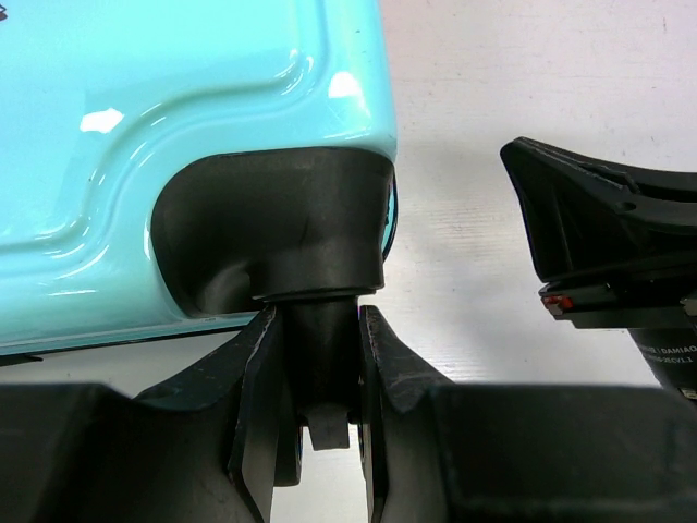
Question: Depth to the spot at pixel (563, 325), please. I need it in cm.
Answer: It's roughly 36.7 centimetres from the lens.

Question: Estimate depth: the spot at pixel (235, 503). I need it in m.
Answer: The camera is 0.077 metres from the spot at pixel (235, 503).

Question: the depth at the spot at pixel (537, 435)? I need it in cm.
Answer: About 3.2 centimetres from the camera.

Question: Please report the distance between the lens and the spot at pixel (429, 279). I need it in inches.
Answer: Somewhere near 14.4 inches.

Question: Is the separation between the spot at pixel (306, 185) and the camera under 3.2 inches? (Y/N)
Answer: N

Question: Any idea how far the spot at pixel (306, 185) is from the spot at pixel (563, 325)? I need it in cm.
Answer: ~31.9 centimetres

